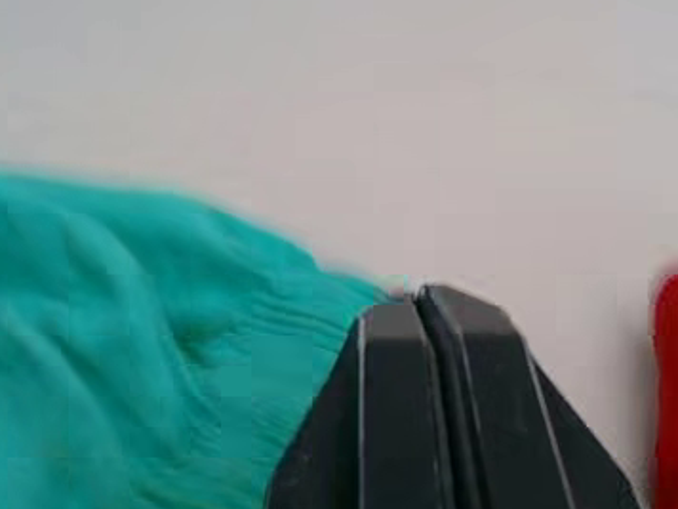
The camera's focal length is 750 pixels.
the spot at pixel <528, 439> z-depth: 6 cm.
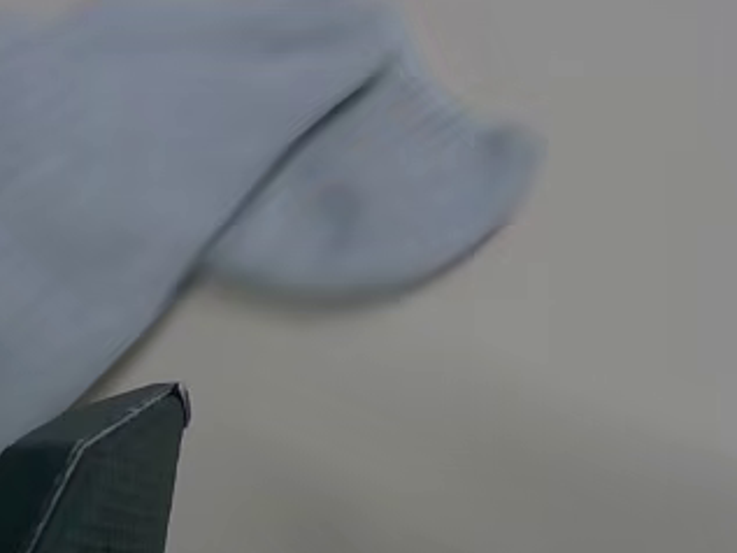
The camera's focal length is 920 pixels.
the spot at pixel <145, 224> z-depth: 21 cm.
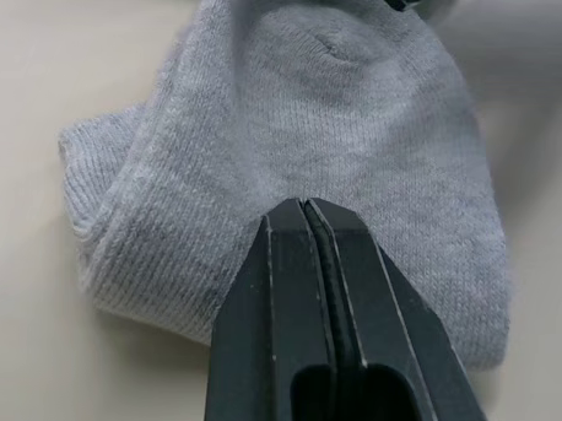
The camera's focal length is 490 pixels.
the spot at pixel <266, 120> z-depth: 12 cm.
